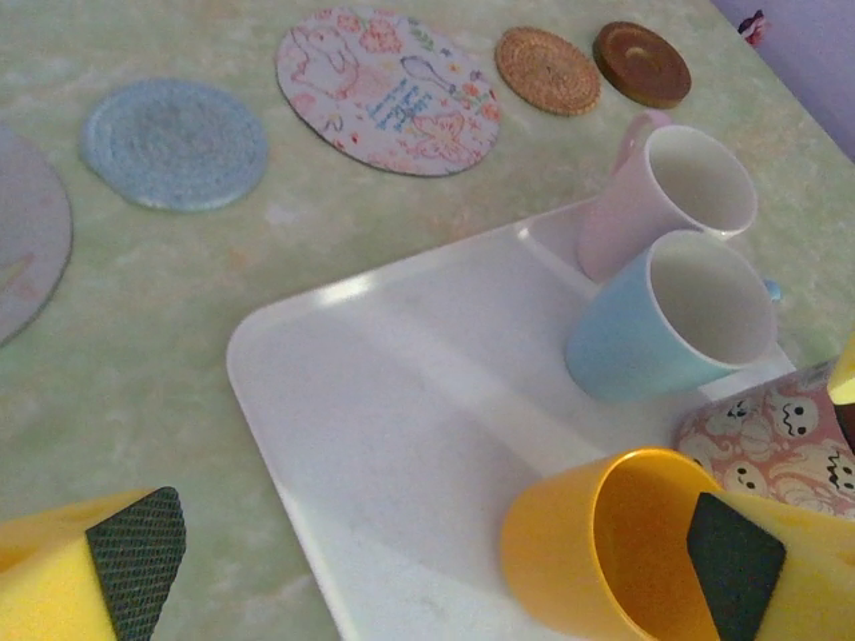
Q1. Turning the image 90 degrees clockwise, in which half would the pale pink cup seen at (677, 180) land, bottom or top?
A1. Bottom.

Q2. After turning the picture upside down, would the blue cup seen at (684, 317) end up nearer the bottom edge than the pale pink cup seen at (677, 180)?
A2. No.

Q3. Pushing the yellow cup seen at (607, 533) leftward: does that bring it nearer the image centre?
A3. Yes.

